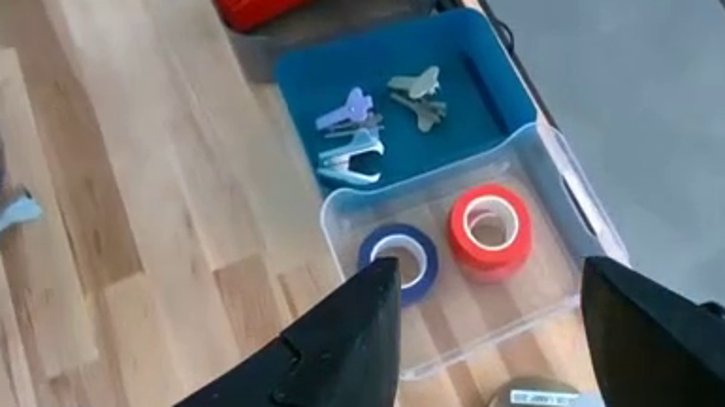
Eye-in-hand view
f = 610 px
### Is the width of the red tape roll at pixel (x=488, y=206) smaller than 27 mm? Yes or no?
no

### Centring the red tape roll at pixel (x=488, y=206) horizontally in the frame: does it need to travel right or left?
left

